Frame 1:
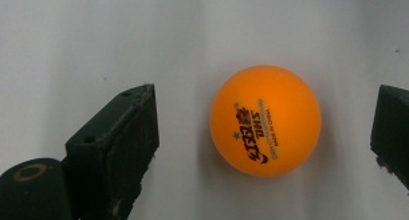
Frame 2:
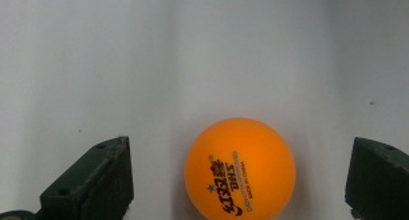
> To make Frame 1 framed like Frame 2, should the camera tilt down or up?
Up.
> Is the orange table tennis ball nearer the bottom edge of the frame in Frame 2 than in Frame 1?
Yes.
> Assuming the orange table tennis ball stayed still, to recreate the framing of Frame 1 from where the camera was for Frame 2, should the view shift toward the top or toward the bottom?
Toward the bottom.
